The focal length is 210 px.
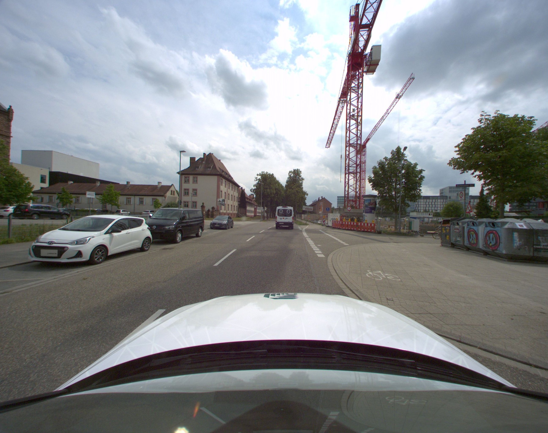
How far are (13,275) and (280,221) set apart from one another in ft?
59.8

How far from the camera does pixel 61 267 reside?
18.8 ft

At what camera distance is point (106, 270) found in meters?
5.62

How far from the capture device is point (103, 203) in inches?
1944

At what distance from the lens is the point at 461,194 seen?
13570mm

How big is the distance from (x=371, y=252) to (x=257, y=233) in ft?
32.0

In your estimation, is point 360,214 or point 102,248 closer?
point 102,248

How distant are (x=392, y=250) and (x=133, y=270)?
10198 millimetres

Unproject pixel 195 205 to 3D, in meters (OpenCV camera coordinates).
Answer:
(-22.80, -2.79, 56.75)

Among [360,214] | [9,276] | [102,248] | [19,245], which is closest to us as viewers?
[9,276]

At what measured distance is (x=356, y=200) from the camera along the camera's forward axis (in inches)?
1320

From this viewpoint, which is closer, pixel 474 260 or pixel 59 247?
pixel 59 247

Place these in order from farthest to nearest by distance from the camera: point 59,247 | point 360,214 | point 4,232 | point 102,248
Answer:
point 360,214 > point 4,232 > point 102,248 > point 59,247

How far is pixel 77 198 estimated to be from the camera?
56.4 metres

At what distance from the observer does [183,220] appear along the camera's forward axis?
1188 centimetres

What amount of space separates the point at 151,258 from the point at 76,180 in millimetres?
96493

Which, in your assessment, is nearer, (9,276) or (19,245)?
(9,276)

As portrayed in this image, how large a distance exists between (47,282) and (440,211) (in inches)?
2713

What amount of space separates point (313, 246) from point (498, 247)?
7.11 metres

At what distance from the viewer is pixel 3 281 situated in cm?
454

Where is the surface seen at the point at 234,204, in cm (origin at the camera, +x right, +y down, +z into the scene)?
(-1498, -376, 7175)

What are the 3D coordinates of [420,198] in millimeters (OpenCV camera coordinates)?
(15066, -1776, 21593)

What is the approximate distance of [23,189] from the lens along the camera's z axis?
102ft
